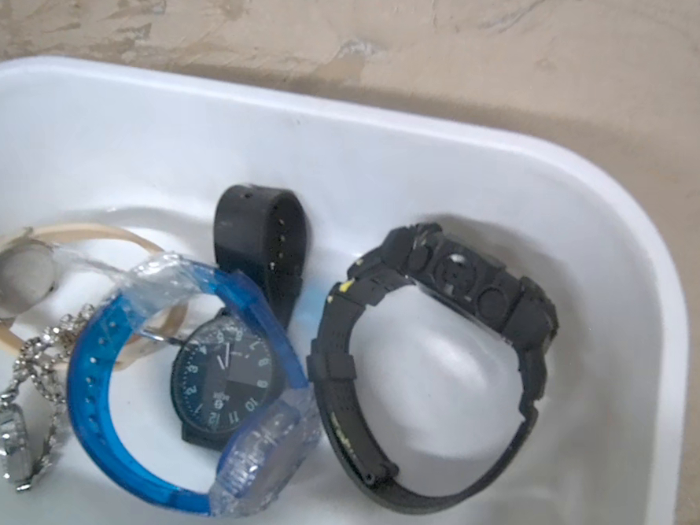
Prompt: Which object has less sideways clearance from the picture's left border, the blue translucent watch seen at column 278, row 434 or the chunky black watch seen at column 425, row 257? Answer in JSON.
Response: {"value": "the blue translucent watch"}

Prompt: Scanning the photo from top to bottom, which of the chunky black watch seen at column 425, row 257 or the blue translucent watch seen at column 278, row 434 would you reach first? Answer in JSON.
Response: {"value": "the chunky black watch"}

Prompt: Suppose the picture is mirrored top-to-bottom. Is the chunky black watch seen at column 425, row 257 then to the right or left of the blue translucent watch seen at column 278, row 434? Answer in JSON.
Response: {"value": "right"}

